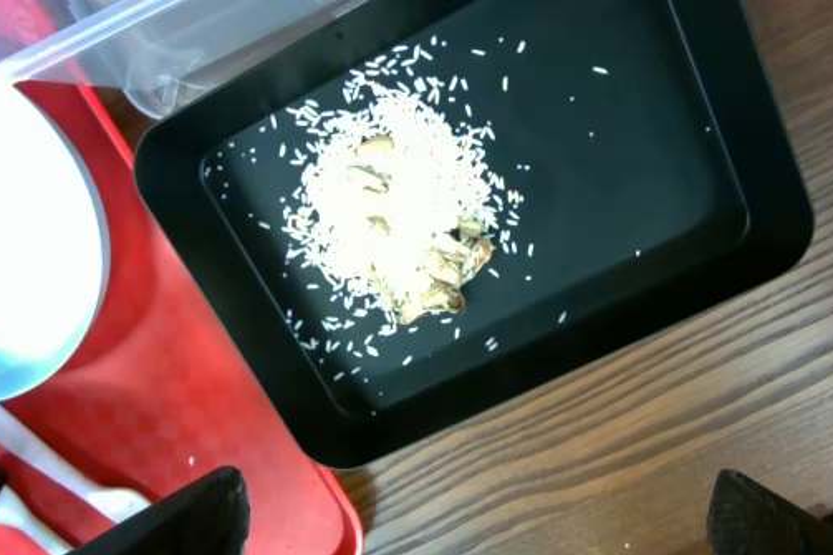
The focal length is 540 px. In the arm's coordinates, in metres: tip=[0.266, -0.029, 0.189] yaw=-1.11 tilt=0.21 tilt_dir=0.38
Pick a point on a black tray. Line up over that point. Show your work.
Black tray: at (668, 217)
Spot straight below the gripper: (472, 281)
Gap right in the picture ≈ 0.101 m
Gap up in the picture ≈ 0.035 m
Picture right, in the arm's axes = (cos(yaw), sin(yaw)) = (cos(-1.11), sin(-1.11)) = (0.445, -0.896)
Picture up, in the arm's axes = (-sin(yaw), cos(yaw)) = (0.896, 0.445)
Move = gap right × picture right + gap up × picture up = 0.101 × (0.445, -0.896) + 0.035 × (0.896, 0.445) = (0.076, -0.075) m
Goal = tip + move = (0.266, -0.029) + (0.076, -0.075) = (0.342, -0.104) m
Length of the move = √(0.076² + (-0.075)²) = 0.107 m
Already lined up (within 0.02 m)? 0.107 ≥ 0.02, so no
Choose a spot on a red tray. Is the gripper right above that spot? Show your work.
Red tray: at (153, 411)
Spot straight below the gripper: (472, 281)
Gap right in the picture ≈ -0.183 m
Gap up in the picture ≈ -0.078 m
Picture right, in the arm's axes = (cos(yaw), sin(yaw)) = (cos(-1.11), sin(-1.11)) = (0.445, -0.896)
Picture up, in the arm's axes = (-sin(yaw), cos(yaw)) = (0.896, 0.445)
Move = gap right × picture right + gap up × picture up = -0.183 × (0.445, -0.896) + (-0.078) × (0.896, 0.445) = (-0.151, 0.129) m
Goal = tip + move = (0.266, -0.029) + (-0.151, 0.129) = (0.115, 0.100) m
Length of the move = √((-0.151)² + 0.129²) = 0.199 m
Lined up (within 0.02 m)? 0.199 ≥ 0.02, so no
